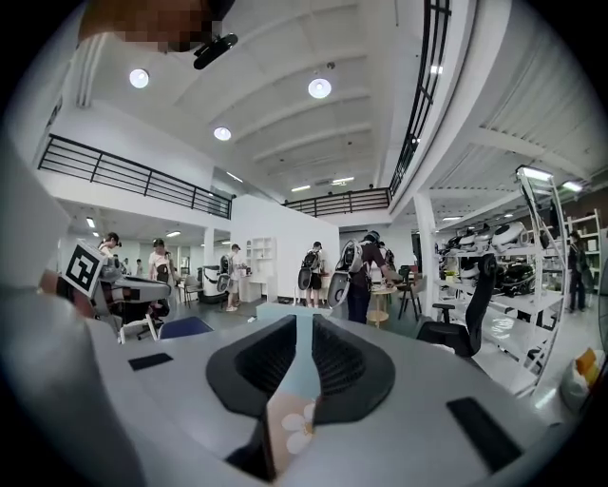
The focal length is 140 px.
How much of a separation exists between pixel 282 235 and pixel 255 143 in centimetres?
452.0

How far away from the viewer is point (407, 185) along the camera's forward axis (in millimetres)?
2555

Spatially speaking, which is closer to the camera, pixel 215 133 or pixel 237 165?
pixel 215 133

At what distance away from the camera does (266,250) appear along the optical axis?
4.193m

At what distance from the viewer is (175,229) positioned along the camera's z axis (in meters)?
4.317

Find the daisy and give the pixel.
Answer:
(297,427)

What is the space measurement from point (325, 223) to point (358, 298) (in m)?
2.571

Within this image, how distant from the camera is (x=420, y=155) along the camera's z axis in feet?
5.321

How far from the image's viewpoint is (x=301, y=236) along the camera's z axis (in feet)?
13.221

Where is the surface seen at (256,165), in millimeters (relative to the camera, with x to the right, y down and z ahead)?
(-2565, -4053, 6637)

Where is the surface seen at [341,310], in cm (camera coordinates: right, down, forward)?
(80.7, 149.2, 303.8)

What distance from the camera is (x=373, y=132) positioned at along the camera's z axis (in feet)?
15.282

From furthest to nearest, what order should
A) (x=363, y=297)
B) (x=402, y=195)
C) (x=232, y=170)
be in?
(x=232, y=170) → (x=402, y=195) → (x=363, y=297)

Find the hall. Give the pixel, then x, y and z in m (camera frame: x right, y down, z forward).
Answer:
(355, 270), at (0.592, 0.307, 1.637)

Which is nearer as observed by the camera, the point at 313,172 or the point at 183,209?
the point at 183,209

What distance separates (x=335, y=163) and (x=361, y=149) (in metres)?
1.464

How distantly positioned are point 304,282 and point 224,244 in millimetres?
6141

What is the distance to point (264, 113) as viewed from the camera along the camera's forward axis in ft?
12.976

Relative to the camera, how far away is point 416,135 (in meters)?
2.161
